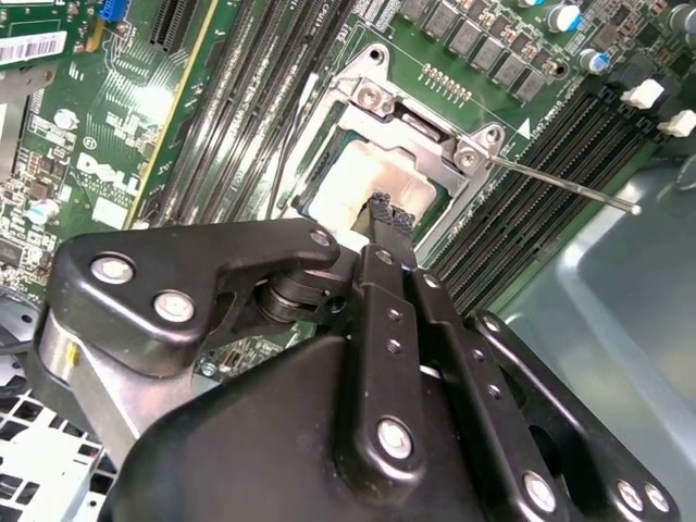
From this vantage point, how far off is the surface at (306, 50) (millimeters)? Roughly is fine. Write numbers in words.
One hundred fifty-five millimetres
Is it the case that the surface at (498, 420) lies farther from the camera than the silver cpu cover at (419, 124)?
No
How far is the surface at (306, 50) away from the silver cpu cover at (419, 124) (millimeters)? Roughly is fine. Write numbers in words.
Fifty millimetres
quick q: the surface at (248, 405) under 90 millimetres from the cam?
Yes
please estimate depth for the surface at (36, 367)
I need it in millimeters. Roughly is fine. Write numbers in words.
Seventy-seven millimetres
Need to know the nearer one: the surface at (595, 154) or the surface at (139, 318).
The surface at (139, 318)
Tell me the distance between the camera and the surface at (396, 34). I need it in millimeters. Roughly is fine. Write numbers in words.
One hundred fifty-three millimetres
